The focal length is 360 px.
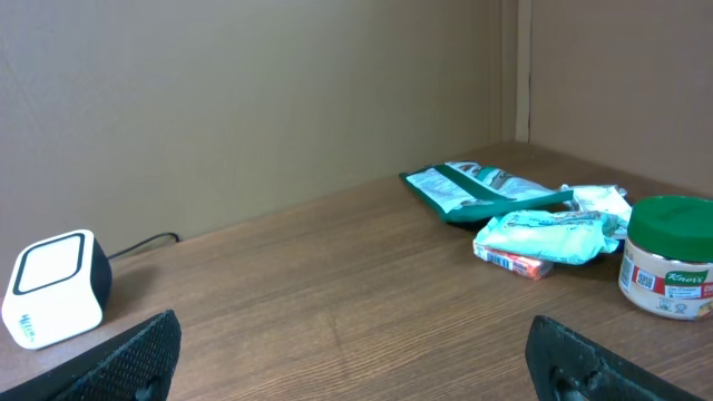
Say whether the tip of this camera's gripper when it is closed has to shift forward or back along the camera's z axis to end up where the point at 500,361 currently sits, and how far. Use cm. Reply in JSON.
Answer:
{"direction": "forward", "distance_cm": 19.8}

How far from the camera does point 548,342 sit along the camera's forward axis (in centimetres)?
8.5

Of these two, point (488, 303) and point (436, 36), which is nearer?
point (488, 303)

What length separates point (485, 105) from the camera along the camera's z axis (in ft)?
2.260

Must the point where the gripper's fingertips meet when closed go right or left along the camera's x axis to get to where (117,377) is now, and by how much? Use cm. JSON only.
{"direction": "left", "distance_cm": 4.6}

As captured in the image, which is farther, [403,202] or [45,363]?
[403,202]

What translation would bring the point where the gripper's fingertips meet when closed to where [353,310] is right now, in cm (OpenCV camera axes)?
(0.1, 8.2, 28.5)

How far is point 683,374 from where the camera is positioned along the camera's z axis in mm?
257

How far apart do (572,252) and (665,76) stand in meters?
0.307

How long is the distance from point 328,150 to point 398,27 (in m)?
0.231

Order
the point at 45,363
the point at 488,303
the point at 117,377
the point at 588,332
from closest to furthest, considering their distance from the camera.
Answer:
1. the point at 117,377
2. the point at 588,332
3. the point at 488,303
4. the point at 45,363

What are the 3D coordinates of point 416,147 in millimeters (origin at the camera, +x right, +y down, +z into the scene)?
(118, -97, 675)

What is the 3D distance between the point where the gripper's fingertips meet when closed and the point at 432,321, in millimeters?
274

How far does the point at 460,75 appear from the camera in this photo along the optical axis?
0.649m

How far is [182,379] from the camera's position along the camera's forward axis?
0.338 m

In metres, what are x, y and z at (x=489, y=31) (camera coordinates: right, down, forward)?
(0.242, -0.297, 0.636)

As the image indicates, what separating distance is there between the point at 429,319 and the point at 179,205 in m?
0.434

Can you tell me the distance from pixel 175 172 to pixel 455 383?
488 millimetres

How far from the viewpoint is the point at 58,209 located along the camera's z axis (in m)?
0.527

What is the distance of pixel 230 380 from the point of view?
326mm

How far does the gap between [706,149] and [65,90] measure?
0.820 m

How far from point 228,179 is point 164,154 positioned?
0.332ft

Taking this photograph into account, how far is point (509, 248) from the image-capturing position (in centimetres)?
37.5

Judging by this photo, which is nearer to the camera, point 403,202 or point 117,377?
point 117,377

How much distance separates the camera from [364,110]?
61.8cm

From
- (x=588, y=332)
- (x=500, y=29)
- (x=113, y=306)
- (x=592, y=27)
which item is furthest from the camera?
(x=500, y=29)

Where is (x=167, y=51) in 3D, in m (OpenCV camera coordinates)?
(-0.257, -0.204, 0.497)
